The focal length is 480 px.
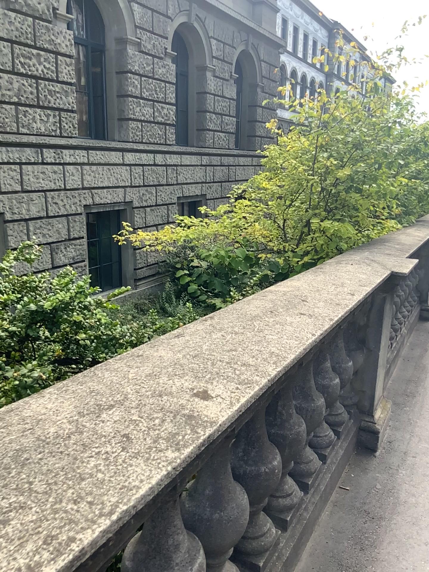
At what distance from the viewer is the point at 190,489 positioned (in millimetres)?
1182

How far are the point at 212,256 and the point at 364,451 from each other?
5.98 ft

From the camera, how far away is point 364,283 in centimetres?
197

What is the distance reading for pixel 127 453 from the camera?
69 cm

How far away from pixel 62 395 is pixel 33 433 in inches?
5.7

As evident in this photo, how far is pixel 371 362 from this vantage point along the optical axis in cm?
281

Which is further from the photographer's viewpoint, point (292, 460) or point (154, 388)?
point (292, 460)

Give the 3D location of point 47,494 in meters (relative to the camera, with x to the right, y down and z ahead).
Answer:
(-0.21, 0.27, 0.59)

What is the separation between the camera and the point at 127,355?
3.54 feet

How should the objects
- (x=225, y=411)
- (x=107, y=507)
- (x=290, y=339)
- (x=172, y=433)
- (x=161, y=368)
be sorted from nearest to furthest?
(x=107, y=507) < (x=172, y=433) < (x=225, y=411) < (x=161, y=368) < (x=290, y=339)

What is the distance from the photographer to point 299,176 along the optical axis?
12.4 feet

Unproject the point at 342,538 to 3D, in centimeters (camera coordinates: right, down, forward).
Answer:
(55, 110, 202)

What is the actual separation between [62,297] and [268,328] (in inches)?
30.6

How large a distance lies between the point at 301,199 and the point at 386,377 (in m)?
1.57

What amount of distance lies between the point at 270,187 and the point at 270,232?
17.0 inches

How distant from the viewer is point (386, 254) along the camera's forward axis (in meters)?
2.59

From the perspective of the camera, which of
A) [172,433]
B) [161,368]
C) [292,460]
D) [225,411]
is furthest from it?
[292,460]

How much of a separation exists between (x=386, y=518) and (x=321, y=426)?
509 millimetres

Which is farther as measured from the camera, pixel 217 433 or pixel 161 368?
pixel 161 368

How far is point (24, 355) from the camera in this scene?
168cm

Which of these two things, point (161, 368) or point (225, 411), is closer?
point (225, 411)

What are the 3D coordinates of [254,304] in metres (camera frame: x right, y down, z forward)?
(0.13, 0.08, 1.54)

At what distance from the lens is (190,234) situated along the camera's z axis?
13.2 feet
